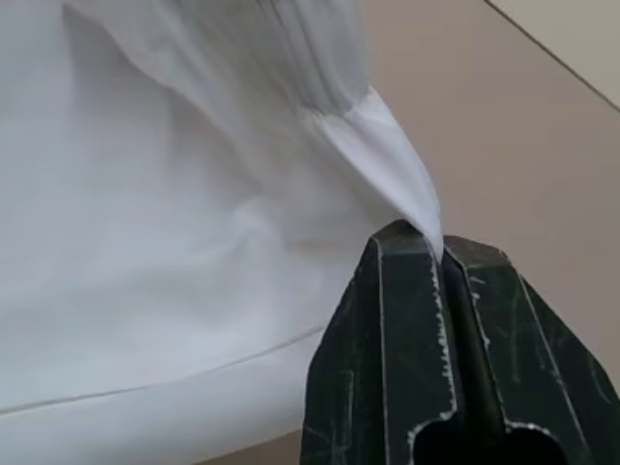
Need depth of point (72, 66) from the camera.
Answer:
21.8 centimetres.
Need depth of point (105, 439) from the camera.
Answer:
13.8 centimetres.
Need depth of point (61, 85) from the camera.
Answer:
21.7 centimetres.
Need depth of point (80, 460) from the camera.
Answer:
14.0 centimetres.
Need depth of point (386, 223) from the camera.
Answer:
8.6 centimetres.
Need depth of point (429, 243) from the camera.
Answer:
7.9 centimetres.
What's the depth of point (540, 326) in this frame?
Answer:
6.5 centimetres.
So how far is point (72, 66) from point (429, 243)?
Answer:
17.7 centimetres.
